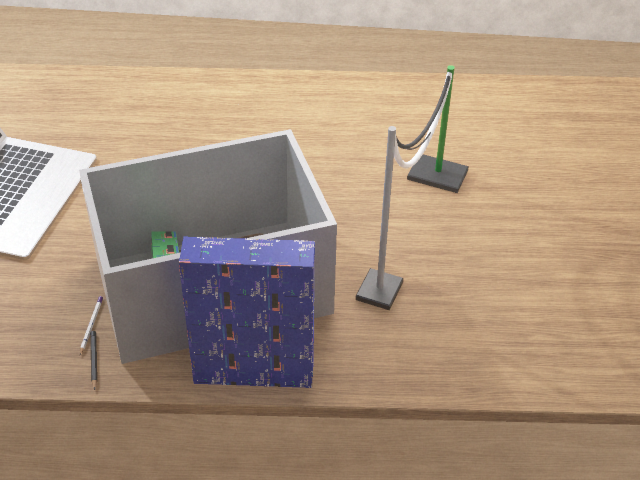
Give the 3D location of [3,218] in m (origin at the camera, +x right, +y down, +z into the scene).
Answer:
(-0.610, -0.041, 1.944)

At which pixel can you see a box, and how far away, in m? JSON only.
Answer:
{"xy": [249, 310], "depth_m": 1.548}

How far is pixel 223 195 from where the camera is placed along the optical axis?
186.0 cm

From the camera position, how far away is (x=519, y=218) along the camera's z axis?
198.1cm

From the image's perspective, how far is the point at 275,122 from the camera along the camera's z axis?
2190mm

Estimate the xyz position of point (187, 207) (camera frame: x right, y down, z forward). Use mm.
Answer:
(-243, -60, 1853)

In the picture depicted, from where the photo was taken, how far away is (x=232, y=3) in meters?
4.062

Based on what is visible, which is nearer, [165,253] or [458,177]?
[165,253]

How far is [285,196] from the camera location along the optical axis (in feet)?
6.271

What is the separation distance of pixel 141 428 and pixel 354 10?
205.6 centimetres

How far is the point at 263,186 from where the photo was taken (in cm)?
187.7

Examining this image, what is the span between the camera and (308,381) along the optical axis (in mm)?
1666

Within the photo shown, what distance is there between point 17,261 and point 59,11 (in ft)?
8.236

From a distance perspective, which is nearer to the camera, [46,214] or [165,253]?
[165,253]

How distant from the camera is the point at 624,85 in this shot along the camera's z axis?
2.303m

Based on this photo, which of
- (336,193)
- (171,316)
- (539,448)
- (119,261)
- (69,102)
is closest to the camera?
(171,316)

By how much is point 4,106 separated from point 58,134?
167mm

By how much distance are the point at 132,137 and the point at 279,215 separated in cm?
41.8
